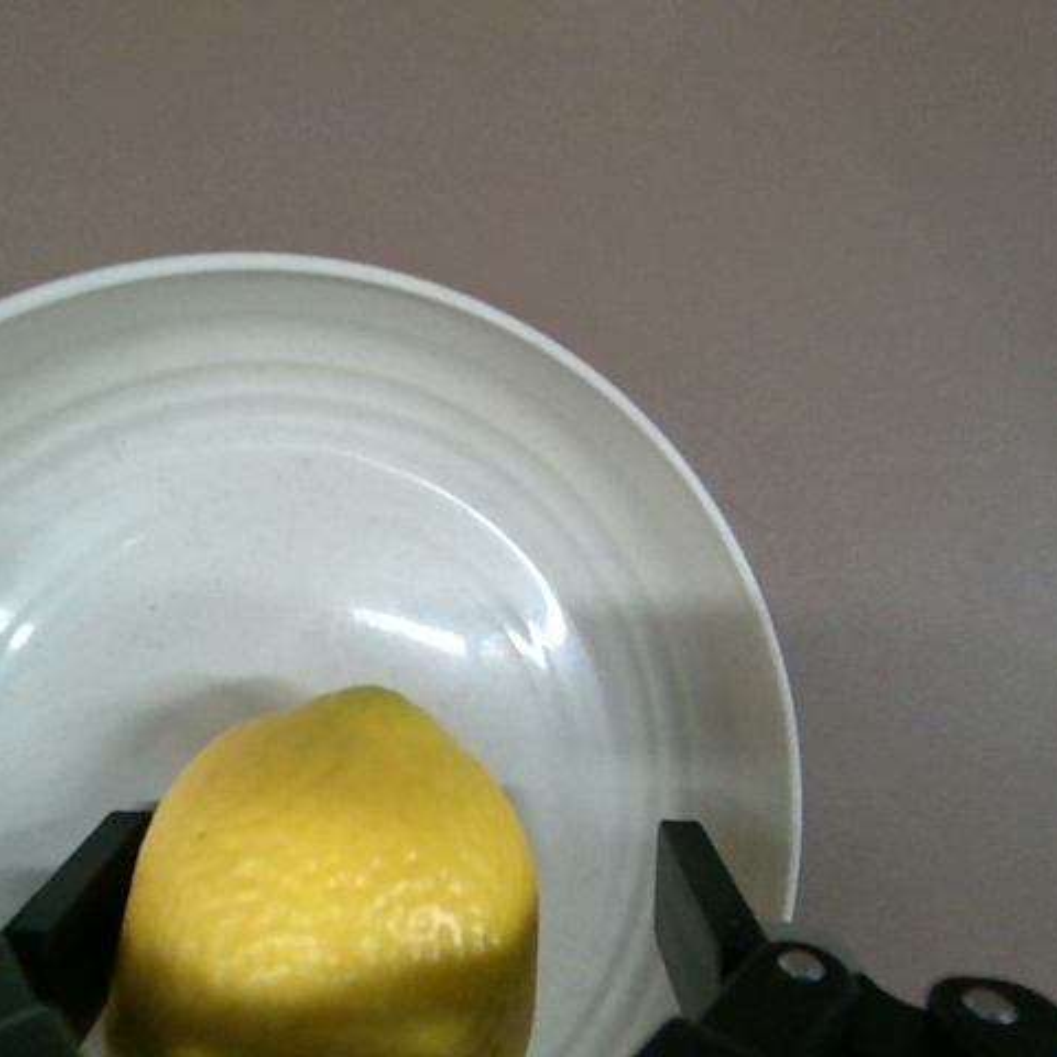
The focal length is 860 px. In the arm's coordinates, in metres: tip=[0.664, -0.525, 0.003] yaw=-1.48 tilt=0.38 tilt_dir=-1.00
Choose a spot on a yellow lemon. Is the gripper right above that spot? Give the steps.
Yellow lemon: at (324, 879)
Going straight down, the gripper lands at: (406, 860)
Offset right in the image ≈ -0.026 m
Offset up in the image ≈ 0.014 m (as if seen from straight overhead; perspective puts the point's pixel below the landing spot)
Image right, in the arm's axes = (cos(yaw), sin(yaw)) = (cos(-1.48), sin(-1.48)) = (0.091, -0.996)
Image up, in the arm's axes = (-sin(yaw), cos(yaw)) = (0.996, 0.091)
Move = offset right · image right + offset up · image up = -0.026 · (0.091, -0.996) + 0.014 · (0.996, 0.091) = (0.012, 0.027) m
New position = tip + move = (0.664, -0.525) + (0.012, 0.027) = (0.676, -0.498) m
Length of the move = √(0.012² + 0.027²) = 0.030 m
Lined up (within 0.02 m)? 0.030 ≥ 0.02, so no
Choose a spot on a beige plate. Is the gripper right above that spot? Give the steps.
Beige plate: at (256, 483)
Going straight down, the gripper lands at: (406, 860)
Offset right in the image ≈ -0.030 m
Offset up in the image ≈ 0.072 m
Image right, in the arm's axes = (cos(yaw), sin(yaw)) = (cos(-1.48), sin(-1.48)) = (0.091, -0.996)
Image up, in the arm's axes = (-sin(yaw), cos(yaw)) = (0.996, 0.091)
Move = offset right · image right + offset up · image up = -0.030 · (0.091, -0.996) + 0.072 · (0.996, 0.091) = (0.069, 0.036) m
New position = tip + move = (0.664, -0.525) + (0.069, 0.036) = (0.733, -0.489) m
Length of the move = √(0.069² + 0.036²) = 0.078 m
Lined up (within 0.02 m)? 0.078 ≥ 0.02, so no
